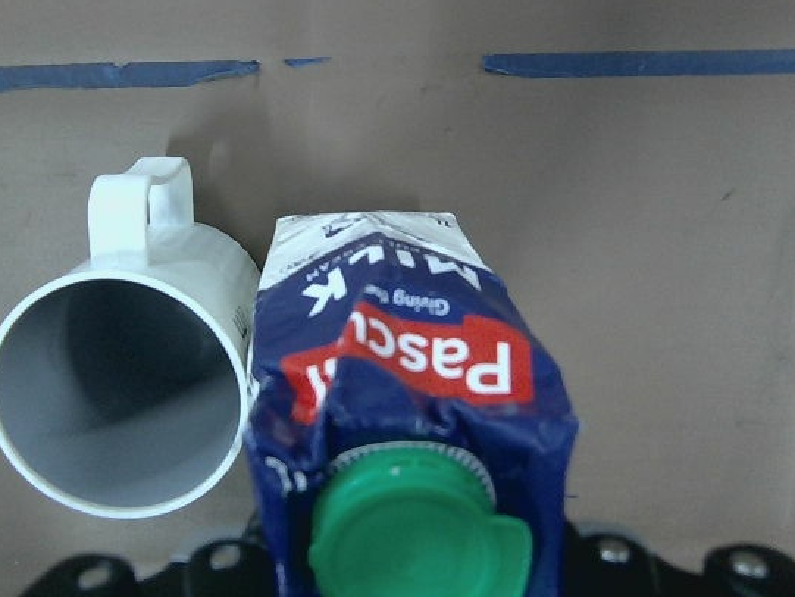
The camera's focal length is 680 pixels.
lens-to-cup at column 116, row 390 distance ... 0.28 m
